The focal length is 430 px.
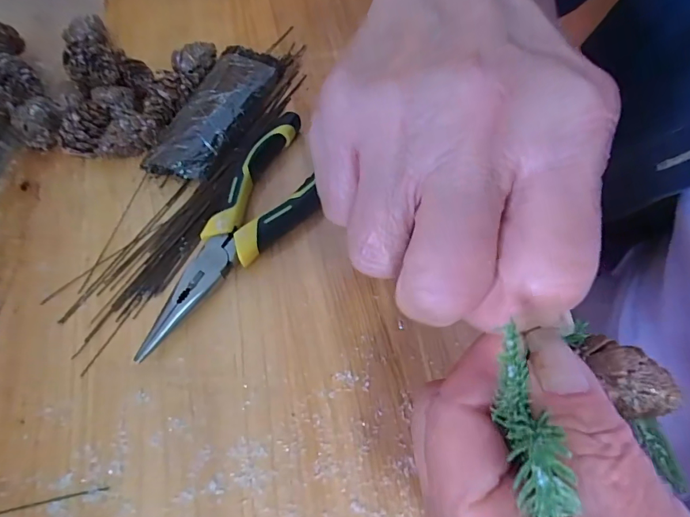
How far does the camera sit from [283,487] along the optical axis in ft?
0.627

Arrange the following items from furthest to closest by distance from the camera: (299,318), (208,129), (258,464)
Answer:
(208,129), (299,318), (258,464)

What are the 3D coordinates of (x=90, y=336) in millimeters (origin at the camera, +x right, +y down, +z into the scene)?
(-131, 40, 220)

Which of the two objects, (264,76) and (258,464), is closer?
(258,464)

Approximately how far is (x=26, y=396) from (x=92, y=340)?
0.038 meters

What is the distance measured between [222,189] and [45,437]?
153 mm

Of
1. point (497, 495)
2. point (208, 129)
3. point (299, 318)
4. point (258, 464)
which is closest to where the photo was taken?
point (497, 495)

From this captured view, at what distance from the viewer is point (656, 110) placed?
0.211 meters

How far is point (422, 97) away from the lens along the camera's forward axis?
4.22 inches

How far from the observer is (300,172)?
282 mm

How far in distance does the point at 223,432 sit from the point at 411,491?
9.0 centimetres

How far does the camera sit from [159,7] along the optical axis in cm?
32.9

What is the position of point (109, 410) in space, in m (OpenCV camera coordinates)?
(-0.113, 0.073, 0.206)

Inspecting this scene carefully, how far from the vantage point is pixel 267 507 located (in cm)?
18.8

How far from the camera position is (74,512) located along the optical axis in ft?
0.615

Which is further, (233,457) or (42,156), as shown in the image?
(42,156)

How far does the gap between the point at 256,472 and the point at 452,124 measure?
171 millimetres

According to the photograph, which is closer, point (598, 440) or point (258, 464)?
point (598, 440)

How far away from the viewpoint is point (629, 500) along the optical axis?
0.094m

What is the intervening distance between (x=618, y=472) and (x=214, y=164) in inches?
9.29

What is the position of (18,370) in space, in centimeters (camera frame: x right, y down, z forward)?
(-16.2, 5.5, 21.2)

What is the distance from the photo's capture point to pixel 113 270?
0.770 ft

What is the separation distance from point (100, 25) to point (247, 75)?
4.75 inches
